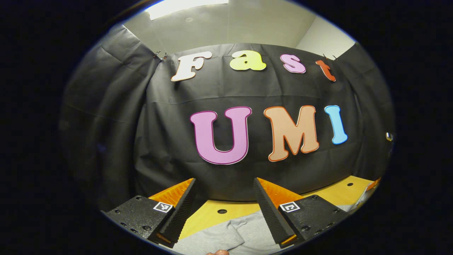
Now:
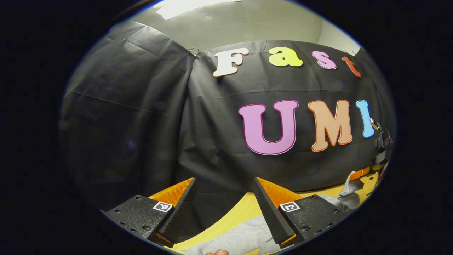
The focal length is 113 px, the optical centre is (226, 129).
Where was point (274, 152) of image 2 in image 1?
[226, 162]
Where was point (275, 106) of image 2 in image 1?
[226, 113]
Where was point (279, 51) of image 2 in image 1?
[243, 55]
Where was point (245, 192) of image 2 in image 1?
[205, 200]
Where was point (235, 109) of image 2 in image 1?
[187, 116]
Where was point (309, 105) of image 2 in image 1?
[265, 111]
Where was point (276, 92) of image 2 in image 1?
[230, 99]
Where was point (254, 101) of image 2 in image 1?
[206, 108]
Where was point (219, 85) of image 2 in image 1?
[176, 91]
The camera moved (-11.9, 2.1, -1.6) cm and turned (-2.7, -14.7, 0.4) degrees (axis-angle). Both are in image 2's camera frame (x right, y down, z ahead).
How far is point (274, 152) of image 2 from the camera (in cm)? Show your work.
In image 1: (226, 162)
Lens distortion: too large to triangulate
Estimated depth ≈ 57.4 cm
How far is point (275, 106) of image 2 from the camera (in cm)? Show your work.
In image 1: (226, 113)
Lens distortion: too large to triangulate
Estimated depth ≈ 55.8 cm
